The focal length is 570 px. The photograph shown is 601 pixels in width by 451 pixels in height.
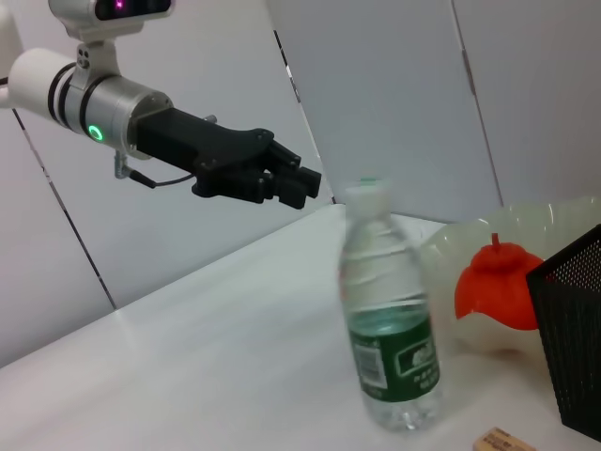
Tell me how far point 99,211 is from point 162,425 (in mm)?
429

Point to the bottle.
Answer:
(385, 320)

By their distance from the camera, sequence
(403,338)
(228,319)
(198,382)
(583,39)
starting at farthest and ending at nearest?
(228,319)
(198,382)
(583,39)
(403,338)

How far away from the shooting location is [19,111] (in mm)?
796

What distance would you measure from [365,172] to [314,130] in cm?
14.1

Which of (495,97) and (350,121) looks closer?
(495,97)

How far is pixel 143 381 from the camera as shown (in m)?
0.620

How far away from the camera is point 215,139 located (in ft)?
1.409

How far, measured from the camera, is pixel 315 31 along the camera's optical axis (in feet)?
2.684

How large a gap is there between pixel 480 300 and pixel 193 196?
0.566 metres

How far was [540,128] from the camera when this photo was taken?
0.549 m

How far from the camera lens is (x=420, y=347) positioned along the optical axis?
38.7 cm

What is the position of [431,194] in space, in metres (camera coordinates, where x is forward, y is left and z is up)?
(0.750, -0.164, 0.043)

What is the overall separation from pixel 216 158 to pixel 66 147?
1.642 feet

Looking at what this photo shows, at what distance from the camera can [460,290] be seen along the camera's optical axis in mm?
478

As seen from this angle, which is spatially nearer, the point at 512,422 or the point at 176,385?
the point at 512,422

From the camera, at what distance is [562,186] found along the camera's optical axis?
1.827ft

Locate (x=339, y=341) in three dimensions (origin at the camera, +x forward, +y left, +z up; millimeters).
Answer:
(558, -32, -113)
